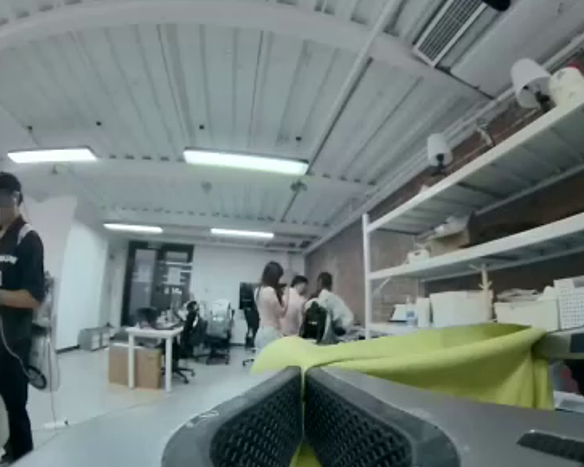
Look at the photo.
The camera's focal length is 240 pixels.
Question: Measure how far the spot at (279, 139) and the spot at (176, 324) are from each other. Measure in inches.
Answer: About 123.3 in.

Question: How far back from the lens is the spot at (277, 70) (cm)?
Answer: About 175.6 cm.

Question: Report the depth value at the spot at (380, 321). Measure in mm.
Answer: About 2846 mm.

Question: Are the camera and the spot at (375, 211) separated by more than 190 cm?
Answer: Yes.

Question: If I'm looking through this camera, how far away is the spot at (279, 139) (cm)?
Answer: About 260.2 cm.

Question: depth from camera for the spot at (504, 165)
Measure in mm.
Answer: About 981 mm.

